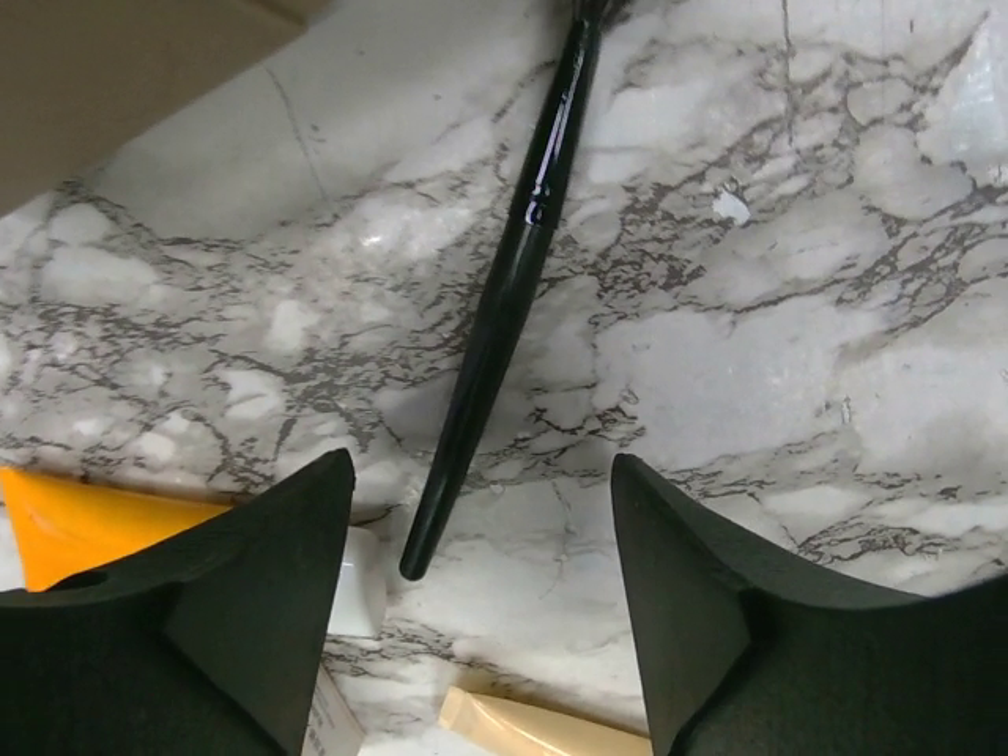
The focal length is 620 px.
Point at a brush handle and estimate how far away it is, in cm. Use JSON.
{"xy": [509, 292], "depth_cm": 14.6}
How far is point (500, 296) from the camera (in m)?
0.147
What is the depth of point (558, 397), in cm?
15.8
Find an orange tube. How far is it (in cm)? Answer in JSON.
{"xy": [71, 526], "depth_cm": 17.4}
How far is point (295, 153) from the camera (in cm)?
14.7
